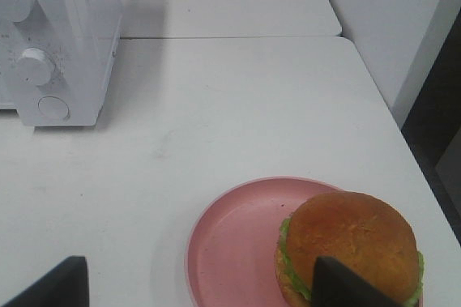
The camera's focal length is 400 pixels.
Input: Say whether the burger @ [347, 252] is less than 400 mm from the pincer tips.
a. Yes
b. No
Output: a. Yes
